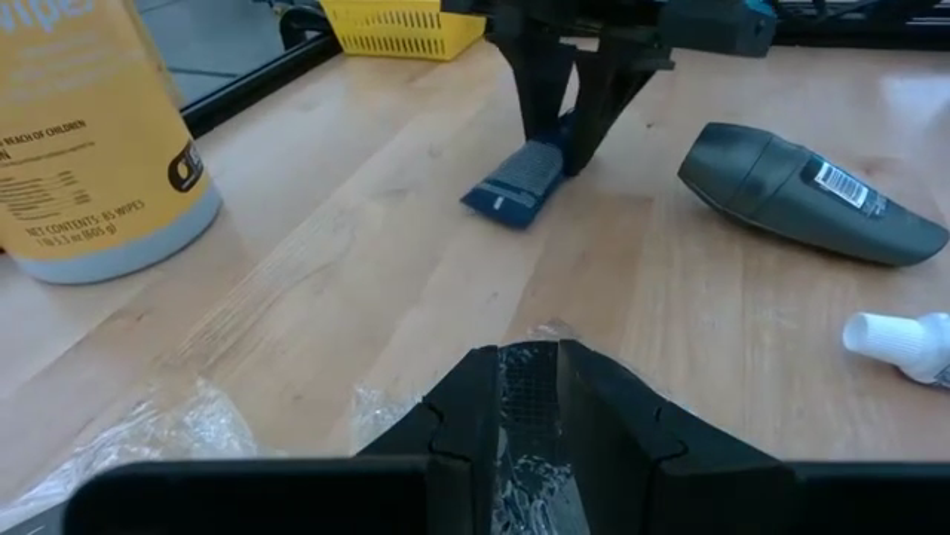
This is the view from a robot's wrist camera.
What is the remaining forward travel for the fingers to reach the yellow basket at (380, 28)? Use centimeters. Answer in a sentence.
The forward offset of the yellow basket at (380, 28) from the gripper's fingertips along the approach axis is 42.0 cm.

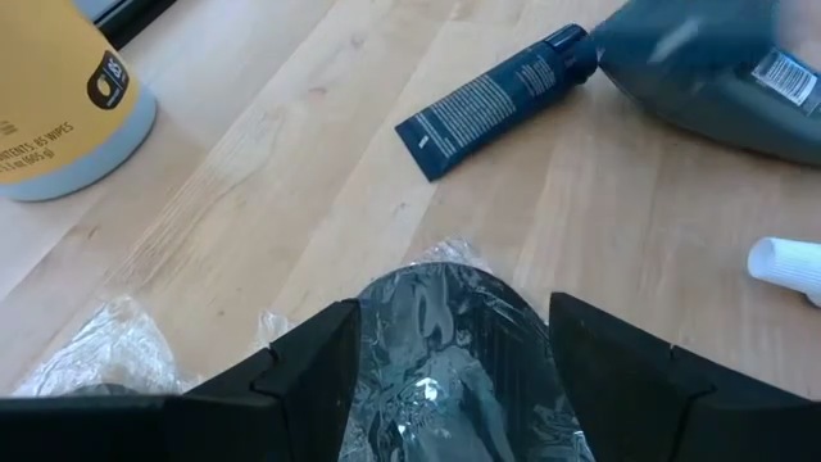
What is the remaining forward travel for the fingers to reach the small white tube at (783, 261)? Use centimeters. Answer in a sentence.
The forward offset of the small white tube at (783, 261) from the gripper's fingertips along the approach axis is 2.8 cm.

